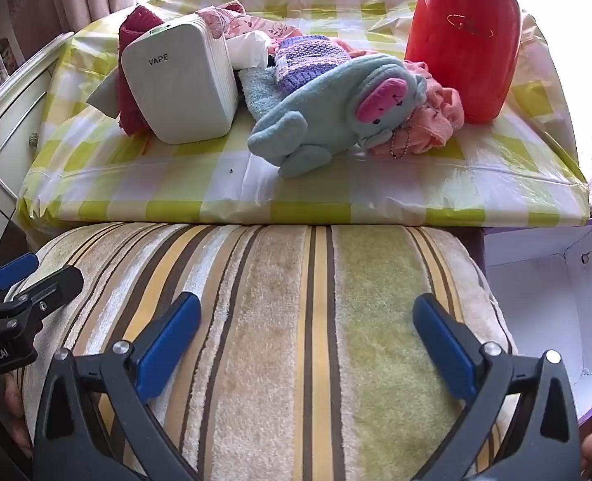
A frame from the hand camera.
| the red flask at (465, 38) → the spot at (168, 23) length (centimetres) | 26.6 |
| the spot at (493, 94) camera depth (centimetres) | 17.2 |
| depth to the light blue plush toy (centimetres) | 14.1 |
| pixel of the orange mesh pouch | Can't see any orange mesh pouch. |
